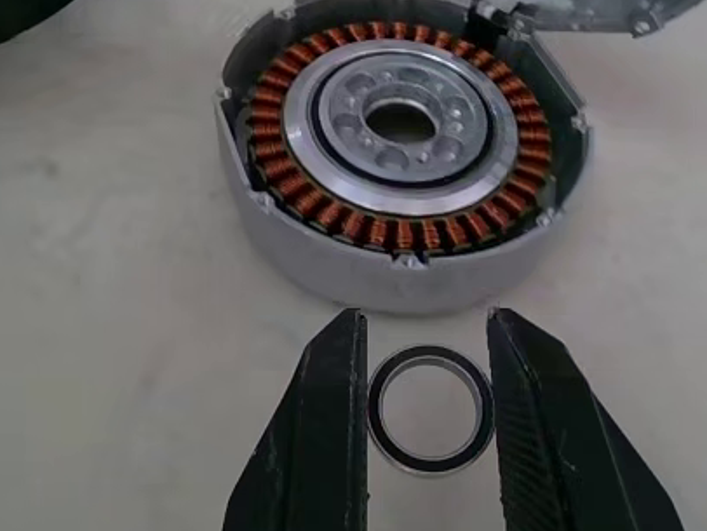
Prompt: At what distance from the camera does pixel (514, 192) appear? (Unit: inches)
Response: 6.5 inches

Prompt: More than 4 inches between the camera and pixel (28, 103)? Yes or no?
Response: yes

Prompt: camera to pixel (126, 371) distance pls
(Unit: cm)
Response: 15.4 centimeters

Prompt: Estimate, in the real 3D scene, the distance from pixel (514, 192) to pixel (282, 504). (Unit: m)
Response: 0.116 meters

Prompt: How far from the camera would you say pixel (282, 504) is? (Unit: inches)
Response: 2.7 inches

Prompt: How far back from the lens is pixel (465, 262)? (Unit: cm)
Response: 14.9 centimeters

